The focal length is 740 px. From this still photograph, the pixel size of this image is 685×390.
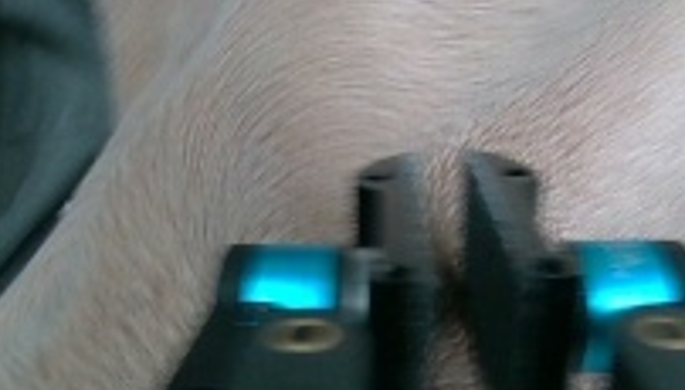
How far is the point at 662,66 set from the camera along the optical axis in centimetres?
14.8

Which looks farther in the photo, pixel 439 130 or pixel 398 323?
pixel 439 130

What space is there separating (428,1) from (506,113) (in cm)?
3.6

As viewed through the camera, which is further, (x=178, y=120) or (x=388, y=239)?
(x=178, y=120)

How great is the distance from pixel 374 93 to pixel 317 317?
0.08 metres

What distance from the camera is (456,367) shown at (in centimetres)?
11.1

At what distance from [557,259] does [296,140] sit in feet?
0.22

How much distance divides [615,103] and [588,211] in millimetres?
25

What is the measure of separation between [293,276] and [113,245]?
0.06 metres

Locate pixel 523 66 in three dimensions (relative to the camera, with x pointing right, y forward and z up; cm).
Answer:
(3.9, 15.5, 2.7)

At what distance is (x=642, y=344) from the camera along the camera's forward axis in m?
0.07

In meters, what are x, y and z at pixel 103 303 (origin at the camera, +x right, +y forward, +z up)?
(-0.040, 0.124, -0.018)

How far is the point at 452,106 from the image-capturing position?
0.15m

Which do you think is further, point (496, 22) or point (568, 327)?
point (496, 22)

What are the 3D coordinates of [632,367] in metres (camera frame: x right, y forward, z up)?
(0.026, 0.066, -0.016)

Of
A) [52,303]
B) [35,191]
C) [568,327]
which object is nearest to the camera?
[568,327]

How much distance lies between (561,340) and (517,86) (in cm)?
7.9

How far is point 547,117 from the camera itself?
0.14 meters

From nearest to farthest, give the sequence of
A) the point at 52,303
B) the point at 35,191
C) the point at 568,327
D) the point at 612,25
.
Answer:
the point at 568,327
the point at 52,303
the point at 612,25
the point at 35,191

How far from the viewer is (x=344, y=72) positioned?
14.6cm

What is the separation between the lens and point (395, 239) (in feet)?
0.29

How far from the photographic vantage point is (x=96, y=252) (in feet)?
0.43

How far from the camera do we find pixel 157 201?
135 millimetres
